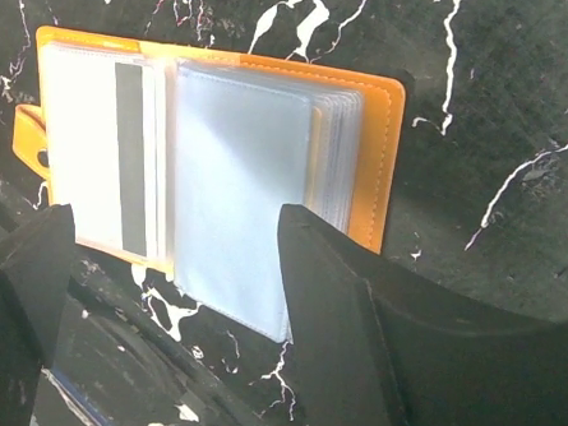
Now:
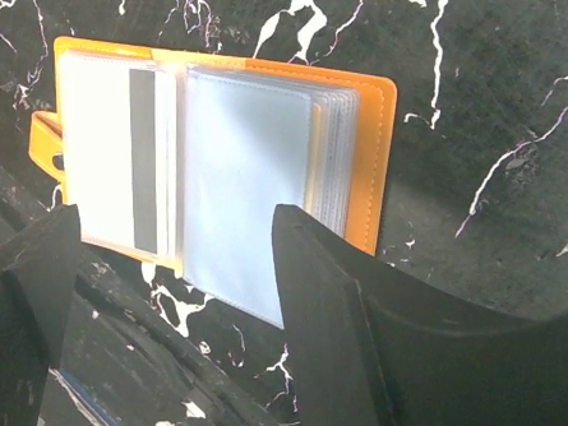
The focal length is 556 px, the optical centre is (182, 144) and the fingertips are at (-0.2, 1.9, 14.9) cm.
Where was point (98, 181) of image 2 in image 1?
[85, 179]
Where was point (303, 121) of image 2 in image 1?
[302, 126]
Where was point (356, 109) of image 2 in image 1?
[360, 113]
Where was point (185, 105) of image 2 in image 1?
[175, 103]
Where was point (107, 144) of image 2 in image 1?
[94, 142]
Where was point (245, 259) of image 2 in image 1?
[239, 267]
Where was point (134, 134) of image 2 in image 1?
[122, 132]
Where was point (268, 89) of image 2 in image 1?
[265, 91]
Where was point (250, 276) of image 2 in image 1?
[244, 284]
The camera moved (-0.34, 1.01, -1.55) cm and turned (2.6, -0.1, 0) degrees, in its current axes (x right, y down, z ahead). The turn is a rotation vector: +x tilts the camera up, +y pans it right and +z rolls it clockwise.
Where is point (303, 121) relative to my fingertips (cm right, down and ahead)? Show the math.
In image 1: (302, 126)
Lens distortion: small
Corrected for the turn = (302, 126) rotated by (-2.6, 0.1, 0) degrees = (303, 151)
Disparity in y = 151 − 121 = 30 px
Pixels from centre = 151 − 144 = 7 px
Depth = (focal length × move down − pixels from centre × move ahead) ÷ disparity = (556 × 1.01 − 7 × (-1.55)) ÷ 30 = (561.56 − (-10.85)) ÷ 30 = 572.41 ÷ 30 = 19.1 cm
Right of the camera = (x − centre x) × depth ÷ focal length = (303 − 182) × 19.1 ÷ 556 = 4.2 cm
Down from the camera = (y − centre y) × depth ÷ focal length = (121 − 144) × 19.1 ÷ 556 = -0.8 cm
Offset = (right, down, depth) − fingertips = (4.2, -0.8, 19.1) − (-0.2, 1.9, 14.9) = (4.4, -2.7, 4.2) cm
Between the fingers? no
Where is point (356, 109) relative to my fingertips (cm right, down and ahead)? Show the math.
In image 1: (360, 113)
Lens distortion: small
Corrected for the turn = (360, 113) rotated by (-2.6, 0.1, 0) degrees = (361, 138)
Disparity in y = 138 − 109 = 29 px
Pixels from centre = 138 − 144 = -6 px
Depth = (focal length × move down − pixels from centre × move ahead) ÷ disparity = (556 × 1.01 − (-6) × (-1.55)) ÷ 29 = (561.56 − 9.3) ÷ 29 = 552.26 ÷ 29 = 19.0 cm
Right of the camera = (x − centre x) × depth ÷ focal length = (356 − 182) × 19.0 ÷ 556 = 5.9 cm
Down from the camera = (y − centre y) × depth ÷ focal length = (109 − 144) × 19.0 ÷ 556 = -1.2 cm
Offset = (right, down, depth) − fingertips = (5.9, -1.2, 19.0) − (-0.2, 1.9, 14.9) = (6.1, -3.1, 4.1) cm
Between the fingers? no
